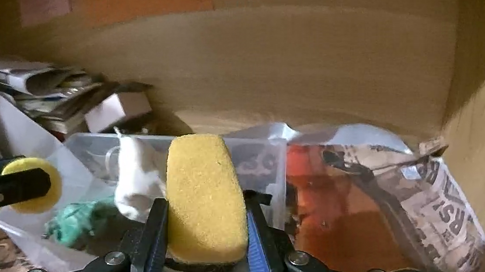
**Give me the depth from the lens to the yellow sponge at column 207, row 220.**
Close to 4.3 inches.

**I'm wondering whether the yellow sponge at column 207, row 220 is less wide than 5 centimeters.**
yep

